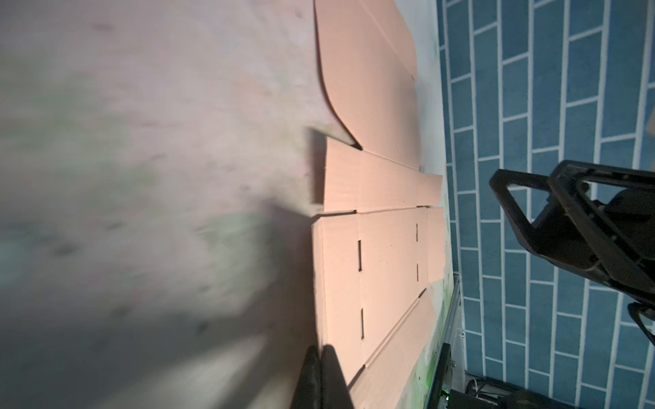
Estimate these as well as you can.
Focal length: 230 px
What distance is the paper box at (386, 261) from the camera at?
18.4cm from the camera.
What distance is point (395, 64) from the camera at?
22.1cm from the camera.
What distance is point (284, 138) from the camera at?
10.6cm from the camera.
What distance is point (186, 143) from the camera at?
7.3cm from the camera.
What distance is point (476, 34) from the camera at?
43.8cm from the camera.
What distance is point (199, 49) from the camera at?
7.7cm from the camera.
